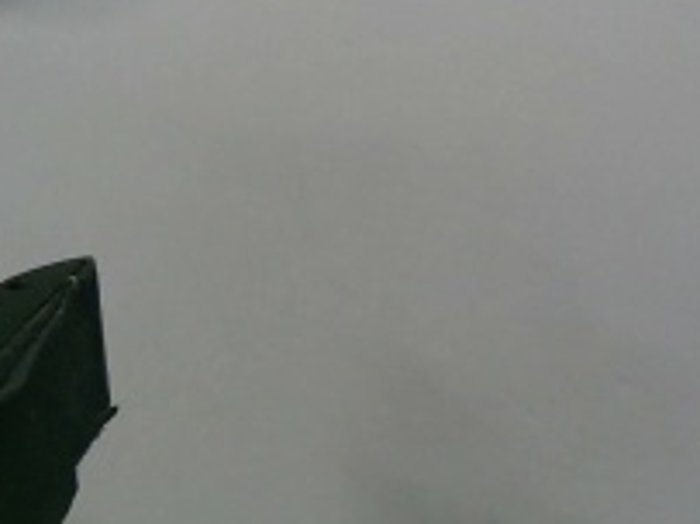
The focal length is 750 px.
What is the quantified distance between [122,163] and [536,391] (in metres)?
0.12

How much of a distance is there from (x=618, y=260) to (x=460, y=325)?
0.149 feet

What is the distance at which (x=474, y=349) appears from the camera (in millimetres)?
167

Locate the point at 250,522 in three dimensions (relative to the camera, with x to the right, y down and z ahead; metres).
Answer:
(-0.019, 0.050, 0.143)

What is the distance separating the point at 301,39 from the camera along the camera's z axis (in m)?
0.22

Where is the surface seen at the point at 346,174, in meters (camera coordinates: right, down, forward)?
(-0.001, -0.023, 0.194)

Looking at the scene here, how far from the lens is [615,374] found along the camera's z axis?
0.546ft

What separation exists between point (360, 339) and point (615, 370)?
57mm

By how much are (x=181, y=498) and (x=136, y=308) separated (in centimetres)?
4.5

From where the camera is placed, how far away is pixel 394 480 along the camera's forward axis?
0.491 feet

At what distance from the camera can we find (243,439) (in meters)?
0.15

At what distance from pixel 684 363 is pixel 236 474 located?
10.2cm

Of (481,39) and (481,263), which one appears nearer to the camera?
(481,263)

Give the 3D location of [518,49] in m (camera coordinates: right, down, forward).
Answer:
(0.051, -0.064, 0.225)

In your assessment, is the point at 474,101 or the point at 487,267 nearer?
the point at 487,267

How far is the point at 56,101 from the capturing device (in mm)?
202

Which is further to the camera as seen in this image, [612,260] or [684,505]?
[612,260]

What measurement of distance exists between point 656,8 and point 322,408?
0.17 m

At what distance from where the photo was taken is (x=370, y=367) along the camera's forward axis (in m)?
0.16

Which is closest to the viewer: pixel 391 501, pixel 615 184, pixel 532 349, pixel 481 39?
pixel 391 501

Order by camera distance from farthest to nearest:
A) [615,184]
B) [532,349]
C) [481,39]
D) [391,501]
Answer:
[481,39] > [615,184] > [532,349] > [391,501]

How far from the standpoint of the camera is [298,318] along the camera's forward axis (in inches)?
6.65

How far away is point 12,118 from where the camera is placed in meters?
0.20
